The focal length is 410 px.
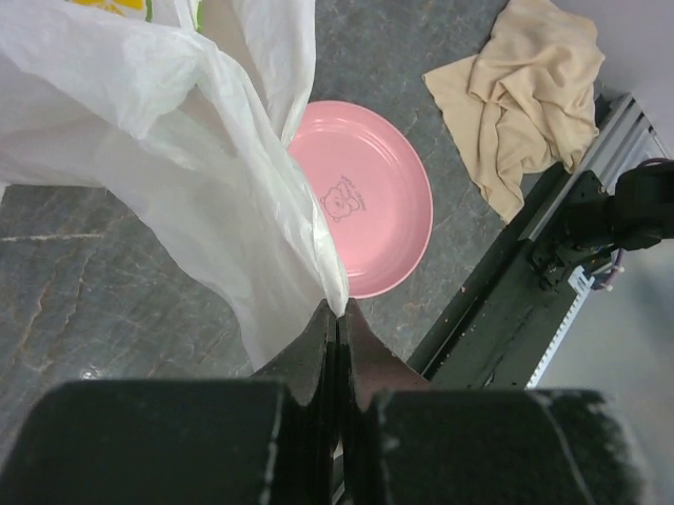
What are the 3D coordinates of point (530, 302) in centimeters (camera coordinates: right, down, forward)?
(24.1, 6.2, 52.9)

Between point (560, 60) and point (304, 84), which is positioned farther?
point (560, 60)

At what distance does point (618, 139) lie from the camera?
0.666 meters

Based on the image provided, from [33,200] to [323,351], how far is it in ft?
1.090

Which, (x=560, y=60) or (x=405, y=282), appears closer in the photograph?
(x=405, y=282)

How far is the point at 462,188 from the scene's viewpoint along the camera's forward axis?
50.8cm

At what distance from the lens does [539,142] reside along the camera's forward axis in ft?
1.783

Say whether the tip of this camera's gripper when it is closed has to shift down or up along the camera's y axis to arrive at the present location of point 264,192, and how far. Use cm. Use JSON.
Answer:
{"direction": "up", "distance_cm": 4.1}

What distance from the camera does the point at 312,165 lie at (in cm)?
41.7

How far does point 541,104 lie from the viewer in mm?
538

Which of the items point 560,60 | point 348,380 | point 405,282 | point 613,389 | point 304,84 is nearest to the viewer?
point 348,380

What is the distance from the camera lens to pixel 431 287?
469mm

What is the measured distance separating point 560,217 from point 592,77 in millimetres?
183

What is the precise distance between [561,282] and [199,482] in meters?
0.611

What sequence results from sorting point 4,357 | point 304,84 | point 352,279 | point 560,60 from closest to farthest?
point 304,84
point 4,357
point 352,279
point 560,60

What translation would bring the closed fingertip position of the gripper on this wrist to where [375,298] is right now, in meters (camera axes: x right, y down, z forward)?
(0.036, 0.028, 0.287)

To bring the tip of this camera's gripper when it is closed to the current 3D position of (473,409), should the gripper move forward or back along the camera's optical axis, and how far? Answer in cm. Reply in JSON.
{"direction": "back", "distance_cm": 11.7}

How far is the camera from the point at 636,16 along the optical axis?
2.019 feet

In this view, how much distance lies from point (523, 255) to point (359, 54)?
0.324m

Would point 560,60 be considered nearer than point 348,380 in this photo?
No

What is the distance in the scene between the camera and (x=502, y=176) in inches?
20.84

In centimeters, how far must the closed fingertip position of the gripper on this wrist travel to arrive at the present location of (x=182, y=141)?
9.7

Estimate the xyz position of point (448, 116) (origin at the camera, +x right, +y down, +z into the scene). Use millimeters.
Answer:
(131, -172, 512)

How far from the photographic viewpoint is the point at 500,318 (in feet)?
1.657

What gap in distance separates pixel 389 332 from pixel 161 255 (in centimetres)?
23.7

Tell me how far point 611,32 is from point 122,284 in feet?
2.557

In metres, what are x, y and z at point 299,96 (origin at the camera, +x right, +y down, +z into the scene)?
(-0.020, -0.072, 0.189)
